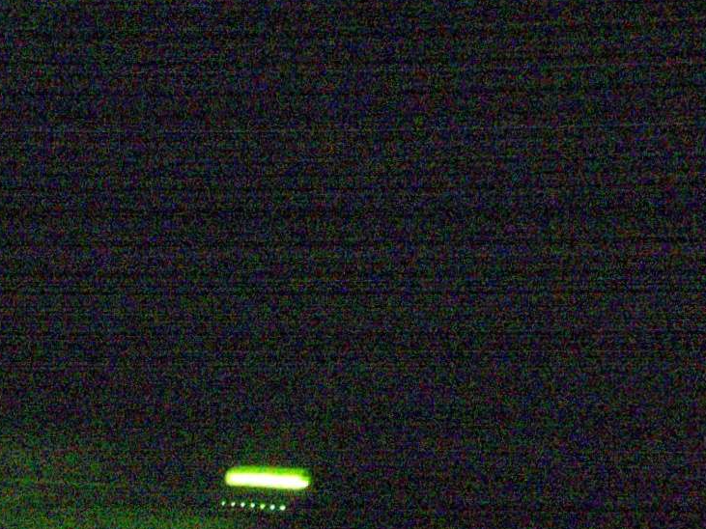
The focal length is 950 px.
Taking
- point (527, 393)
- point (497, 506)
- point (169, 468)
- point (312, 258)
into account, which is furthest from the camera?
point (312, 258)

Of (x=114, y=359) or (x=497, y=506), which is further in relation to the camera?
(x=114, y=359)

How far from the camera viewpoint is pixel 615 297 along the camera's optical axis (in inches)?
773

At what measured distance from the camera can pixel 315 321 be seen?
21263mm

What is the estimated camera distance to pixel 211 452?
14.8 meters

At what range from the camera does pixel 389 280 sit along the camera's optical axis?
65.8 ft

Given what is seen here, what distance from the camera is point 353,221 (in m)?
20.5

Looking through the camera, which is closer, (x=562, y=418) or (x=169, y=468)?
(x=562, y=418)

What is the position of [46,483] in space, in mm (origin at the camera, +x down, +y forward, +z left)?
(3075, 13262, 4488)

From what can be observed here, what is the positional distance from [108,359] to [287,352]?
4060 mm

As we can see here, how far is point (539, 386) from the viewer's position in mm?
17442

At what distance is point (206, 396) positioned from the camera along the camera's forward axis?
19353 millimetres

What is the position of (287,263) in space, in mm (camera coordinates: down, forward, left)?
(-36, 20133, 1417)

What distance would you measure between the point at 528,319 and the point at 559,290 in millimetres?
1158

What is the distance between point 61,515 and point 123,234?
14337 mm

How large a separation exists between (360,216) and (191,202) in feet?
25.3

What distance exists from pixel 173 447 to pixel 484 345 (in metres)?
6.90

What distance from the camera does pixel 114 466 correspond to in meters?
15.0

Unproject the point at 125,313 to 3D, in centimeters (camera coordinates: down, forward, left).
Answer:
(106, 2149, 527)

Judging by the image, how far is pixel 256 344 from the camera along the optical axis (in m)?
21.0

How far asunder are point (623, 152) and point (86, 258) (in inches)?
502

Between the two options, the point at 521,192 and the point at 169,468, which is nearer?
the point at 169,468

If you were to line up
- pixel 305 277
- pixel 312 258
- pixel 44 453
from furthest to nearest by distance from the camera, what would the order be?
pixel 312 258 > pixel 305 277 > pixel 44 453
